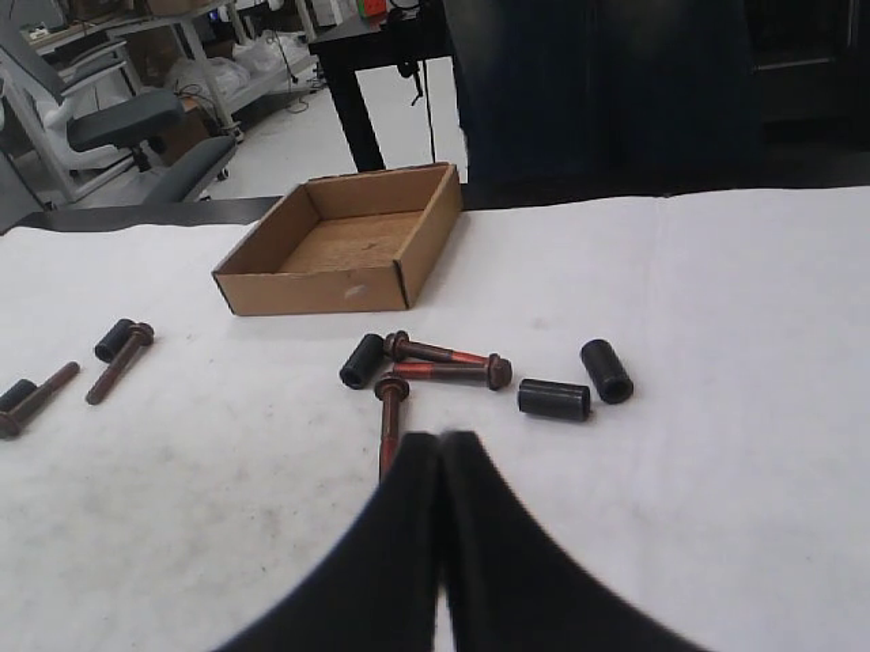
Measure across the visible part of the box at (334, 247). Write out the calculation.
Real size ≈ 17.5 cm
Opposite edges: (223, 261), (449, 233)
Size in pixels = √((449 - 223)² + (261 - 233)²) = 228 px
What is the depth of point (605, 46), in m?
0.61
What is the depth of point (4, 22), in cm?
258.3
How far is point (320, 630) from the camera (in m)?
0.06
